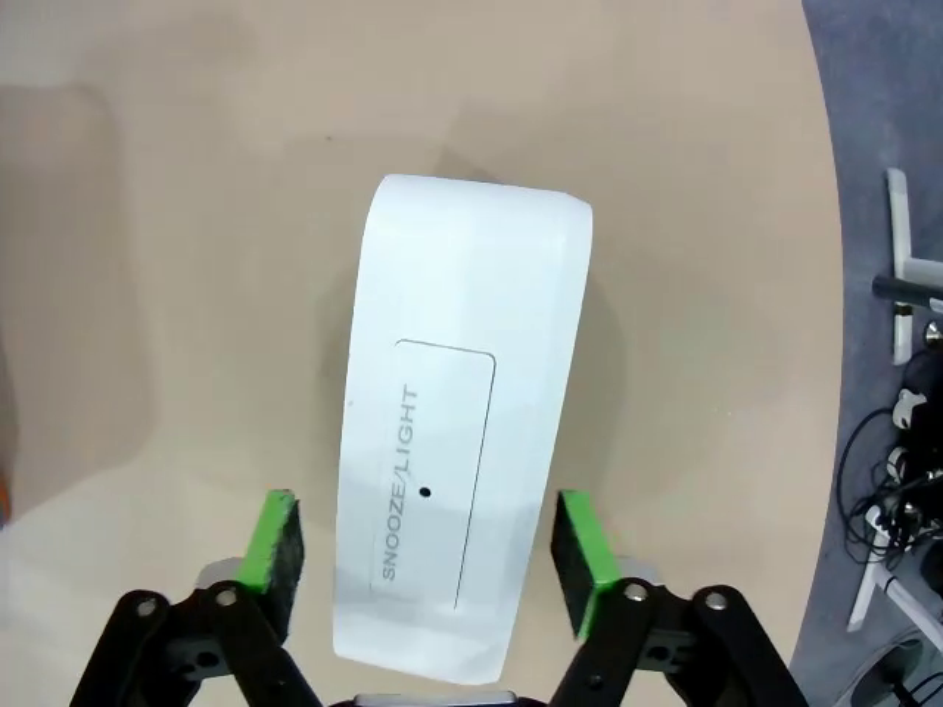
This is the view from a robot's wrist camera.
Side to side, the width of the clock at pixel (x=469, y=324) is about 0.046 metres.
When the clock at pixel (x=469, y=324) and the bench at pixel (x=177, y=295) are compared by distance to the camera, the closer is the clock.
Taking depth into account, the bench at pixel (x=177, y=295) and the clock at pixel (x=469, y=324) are 0.132 metres apart.
